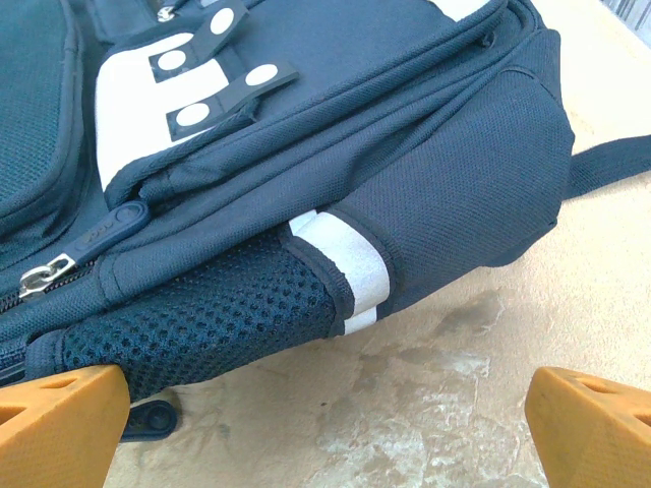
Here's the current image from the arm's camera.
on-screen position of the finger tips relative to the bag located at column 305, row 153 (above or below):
below
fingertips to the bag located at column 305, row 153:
0 inches to the left / 1 inch up / 3 inches forward
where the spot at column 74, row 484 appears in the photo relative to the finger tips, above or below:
below
